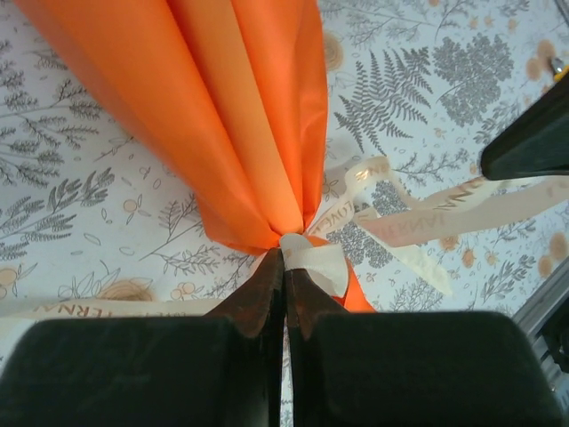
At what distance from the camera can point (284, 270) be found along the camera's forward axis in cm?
12.0

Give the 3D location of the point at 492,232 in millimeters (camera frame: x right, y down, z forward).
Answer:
(253, 22, 414)

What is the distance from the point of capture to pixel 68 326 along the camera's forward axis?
0.110 feet

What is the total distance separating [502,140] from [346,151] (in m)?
0.193

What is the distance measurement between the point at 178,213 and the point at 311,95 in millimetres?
135

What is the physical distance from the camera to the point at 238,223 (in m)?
0.225

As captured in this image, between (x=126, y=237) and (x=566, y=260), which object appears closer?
(x=126, y=237)

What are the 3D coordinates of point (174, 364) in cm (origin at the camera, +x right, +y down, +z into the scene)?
(-0.9, 1.3, 3.1)

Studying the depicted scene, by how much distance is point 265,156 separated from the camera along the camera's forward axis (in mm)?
220

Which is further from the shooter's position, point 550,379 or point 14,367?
point 550,379

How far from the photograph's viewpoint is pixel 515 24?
0.458m

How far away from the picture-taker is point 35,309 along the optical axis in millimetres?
233

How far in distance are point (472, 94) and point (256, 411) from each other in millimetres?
462

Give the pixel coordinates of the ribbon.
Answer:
(427, 223)

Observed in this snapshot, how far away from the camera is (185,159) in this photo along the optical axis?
20.4 centimetres

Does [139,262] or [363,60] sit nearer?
[139,262]

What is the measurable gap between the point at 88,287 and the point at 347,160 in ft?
0.807

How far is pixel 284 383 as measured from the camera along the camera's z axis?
0.104m
